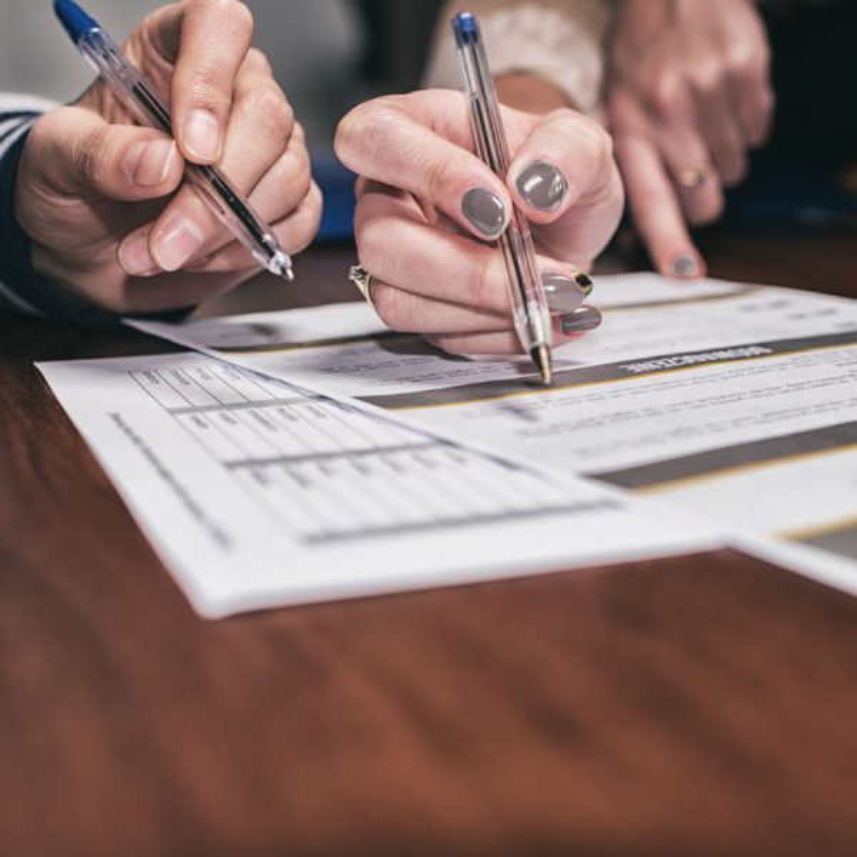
Q: wondering how long the blue ballpoint pen at (519, 226) is
Give it in millimeters. Roughly is fine. Don't use digits.
A: one hundred thirty-five millimetres
